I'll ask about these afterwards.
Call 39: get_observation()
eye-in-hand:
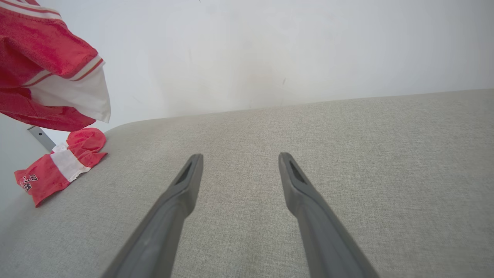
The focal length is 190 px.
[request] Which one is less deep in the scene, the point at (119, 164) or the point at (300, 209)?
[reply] The point at (300, 209).
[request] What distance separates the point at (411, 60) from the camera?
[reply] About 431 mm.
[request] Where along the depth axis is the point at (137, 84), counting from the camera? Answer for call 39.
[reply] About 685 mm.
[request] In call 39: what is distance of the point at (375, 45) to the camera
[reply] About 434 mm.
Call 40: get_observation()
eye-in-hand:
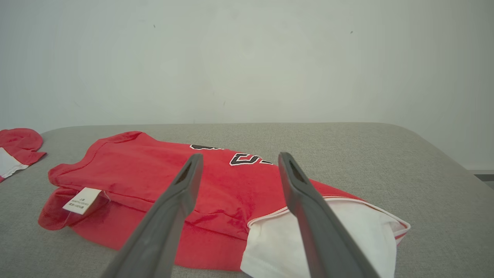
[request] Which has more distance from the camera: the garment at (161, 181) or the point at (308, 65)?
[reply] The point at (308, 65).
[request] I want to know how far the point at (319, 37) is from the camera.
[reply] About 535 mm.
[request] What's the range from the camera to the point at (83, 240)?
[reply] About 223 mm.
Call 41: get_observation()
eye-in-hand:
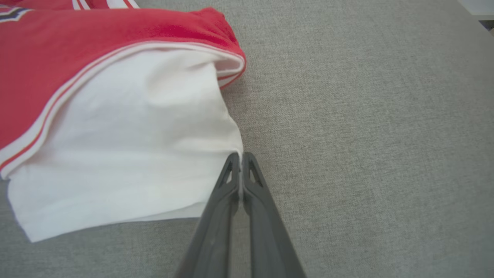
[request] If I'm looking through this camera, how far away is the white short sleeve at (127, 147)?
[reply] About 115 mm.
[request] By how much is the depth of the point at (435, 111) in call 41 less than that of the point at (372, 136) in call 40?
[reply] 271 mm.
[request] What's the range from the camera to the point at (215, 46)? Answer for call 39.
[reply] About 534 mm.
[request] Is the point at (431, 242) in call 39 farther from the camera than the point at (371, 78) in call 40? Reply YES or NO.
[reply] NO.
